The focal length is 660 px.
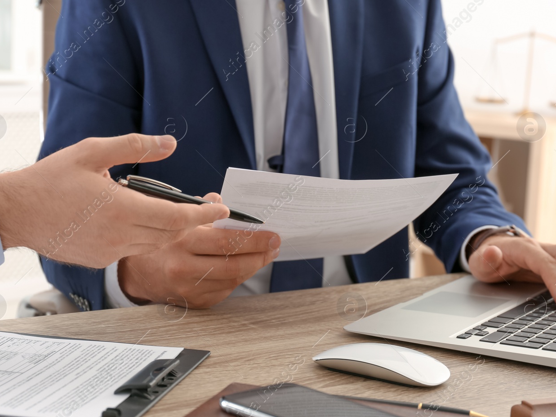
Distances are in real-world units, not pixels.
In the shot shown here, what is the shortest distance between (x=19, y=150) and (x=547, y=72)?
8.22 ft

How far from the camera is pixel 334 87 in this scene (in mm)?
1237

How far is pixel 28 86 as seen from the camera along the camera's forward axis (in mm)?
3237

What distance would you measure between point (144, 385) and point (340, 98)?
0.78 metres

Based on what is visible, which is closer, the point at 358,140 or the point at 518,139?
the point at 358,140

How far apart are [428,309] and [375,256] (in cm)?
41

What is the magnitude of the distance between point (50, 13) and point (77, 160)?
958 mm

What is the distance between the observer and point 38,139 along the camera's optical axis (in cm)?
328

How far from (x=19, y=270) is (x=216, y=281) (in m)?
2.69

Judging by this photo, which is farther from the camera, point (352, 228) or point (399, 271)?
point (399, 271)

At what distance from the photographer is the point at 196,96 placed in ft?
3.85

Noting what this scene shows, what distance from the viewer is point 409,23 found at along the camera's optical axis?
1.30 m

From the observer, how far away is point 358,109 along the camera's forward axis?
128cm

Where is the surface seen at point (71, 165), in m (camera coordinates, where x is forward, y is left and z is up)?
(0.65, 0.21, 0.04)

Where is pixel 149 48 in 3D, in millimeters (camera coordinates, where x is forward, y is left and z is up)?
(1145, 224, 280)

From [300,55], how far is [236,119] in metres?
0.17

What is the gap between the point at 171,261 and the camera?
0.87 meters

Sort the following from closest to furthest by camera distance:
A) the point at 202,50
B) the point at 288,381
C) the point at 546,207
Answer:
the point at 288,381, the point at 202,50, the point at 546,207

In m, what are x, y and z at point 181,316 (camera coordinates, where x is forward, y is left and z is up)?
(0.86, 0.13, -0.14)

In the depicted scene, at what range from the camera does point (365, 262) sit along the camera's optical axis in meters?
1.28

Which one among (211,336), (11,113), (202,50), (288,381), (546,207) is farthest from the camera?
(11,113)

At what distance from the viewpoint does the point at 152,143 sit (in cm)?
66
